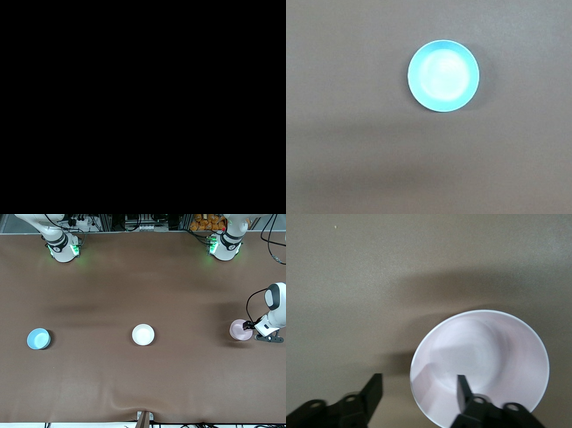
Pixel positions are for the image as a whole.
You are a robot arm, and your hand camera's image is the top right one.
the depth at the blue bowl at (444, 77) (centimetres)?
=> 60.4 cm.
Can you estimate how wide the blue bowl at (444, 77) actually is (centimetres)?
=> 12.6 cm.
